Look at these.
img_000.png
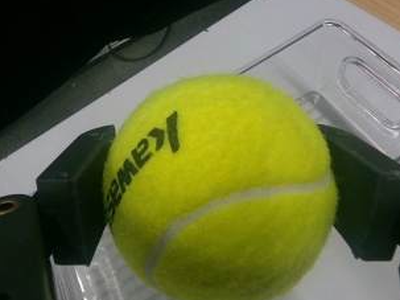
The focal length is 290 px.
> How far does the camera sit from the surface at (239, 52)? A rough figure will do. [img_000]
~11 inches
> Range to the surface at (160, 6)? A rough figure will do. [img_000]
~46 inches
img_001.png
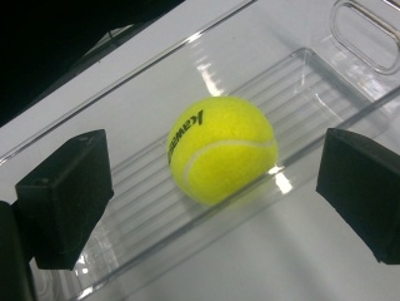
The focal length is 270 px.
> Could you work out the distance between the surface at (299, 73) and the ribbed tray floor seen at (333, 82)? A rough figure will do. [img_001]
~1 inch
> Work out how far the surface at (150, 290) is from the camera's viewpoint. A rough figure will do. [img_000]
~8 inches
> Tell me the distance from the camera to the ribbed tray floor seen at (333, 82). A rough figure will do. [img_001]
~8 inches
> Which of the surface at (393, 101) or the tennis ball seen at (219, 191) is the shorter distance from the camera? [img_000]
The tennis ball seen at (219, 191)
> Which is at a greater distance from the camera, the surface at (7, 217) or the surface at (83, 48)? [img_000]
The surface at (83, 48)
